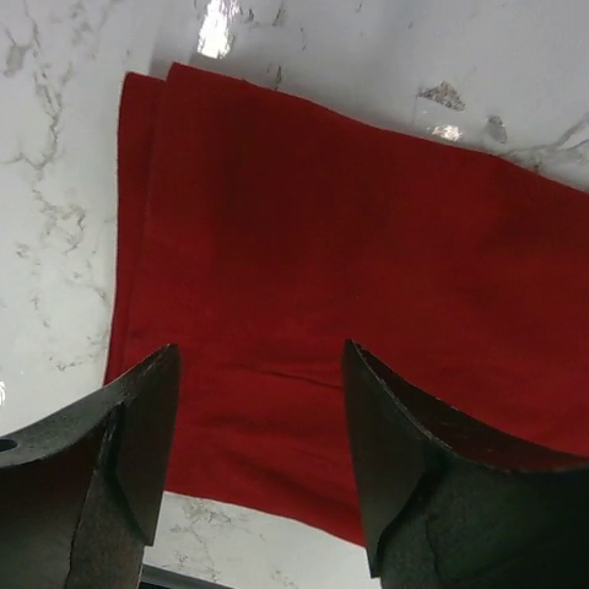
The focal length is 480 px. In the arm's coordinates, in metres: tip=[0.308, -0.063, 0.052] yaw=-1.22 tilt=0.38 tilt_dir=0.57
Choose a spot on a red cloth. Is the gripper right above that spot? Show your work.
Red cloth: at (290, 227)
Going straight down, the gripper lands at: (267, 297)
Offset right in the picture ≈ 0.008 m
Offset up in the picture ≈ 0.029 m
Picture right, in the arm's axes = (cos(yaw), sin(yaw)) = (cos(-1.22), sin(-1.22)) = (0.344, -0.939)
Picture up, in the arm's axes = (-sin(yaw), cos(yaw)) = (0.939, 0.344)
Move = offset right * picture right + offset up * picture up = 0.008 * (0.344, -0.939) + 0.029 * (0.939, 0.344) = (0.030, 0.002) m
New position = tip + move = (0.308, -0.063) + (0.030, 0.002) = (0.338, -0.061) m
Length of the move = sqrt(0.030^2 + 0.002^2) = 0.030 m
Lined up (within 0.02 m)? 0.030 >= 0.02, so no
